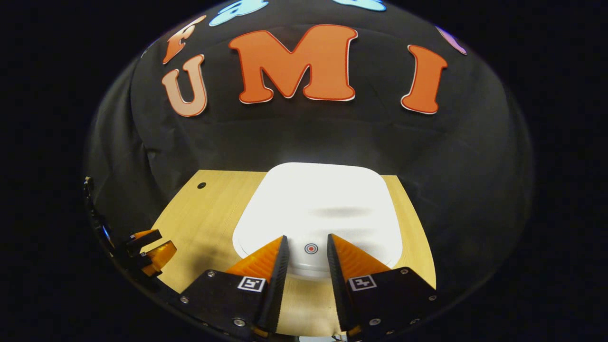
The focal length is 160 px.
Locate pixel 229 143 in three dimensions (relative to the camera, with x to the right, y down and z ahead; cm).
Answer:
(-31.3, -14.8, 55.9)

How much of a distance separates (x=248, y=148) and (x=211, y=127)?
0.192m

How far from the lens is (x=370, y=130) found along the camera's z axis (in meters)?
0.452

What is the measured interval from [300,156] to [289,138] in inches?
3.76

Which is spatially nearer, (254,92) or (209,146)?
(254,92)

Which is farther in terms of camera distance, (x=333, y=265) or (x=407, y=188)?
(x=407, y=188)

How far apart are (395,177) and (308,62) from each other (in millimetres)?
625

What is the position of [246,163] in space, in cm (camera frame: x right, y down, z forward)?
(-26.4, -6.0, 65.1)

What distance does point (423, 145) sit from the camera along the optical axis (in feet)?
1.456

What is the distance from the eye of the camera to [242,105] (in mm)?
416

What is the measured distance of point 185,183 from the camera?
721mm

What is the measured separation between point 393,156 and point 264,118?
1.646ft

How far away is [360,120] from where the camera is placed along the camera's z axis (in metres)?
0.429

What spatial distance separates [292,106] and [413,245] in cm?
63.3

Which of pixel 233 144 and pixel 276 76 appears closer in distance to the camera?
pixel 276 76

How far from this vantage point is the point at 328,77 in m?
0.328

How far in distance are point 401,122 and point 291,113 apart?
0.362m

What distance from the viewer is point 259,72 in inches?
12.69

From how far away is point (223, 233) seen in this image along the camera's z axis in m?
0.475

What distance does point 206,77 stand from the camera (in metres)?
0.316

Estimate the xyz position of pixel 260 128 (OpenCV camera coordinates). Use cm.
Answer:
(-15.5, -18.4, 49.2)

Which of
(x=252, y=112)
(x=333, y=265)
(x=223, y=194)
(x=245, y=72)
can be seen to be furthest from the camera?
(x=223, y=194)

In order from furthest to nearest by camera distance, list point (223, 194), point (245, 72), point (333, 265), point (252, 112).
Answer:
point (223, 194), point (252, 112), point (245, 72), point (333, 265)
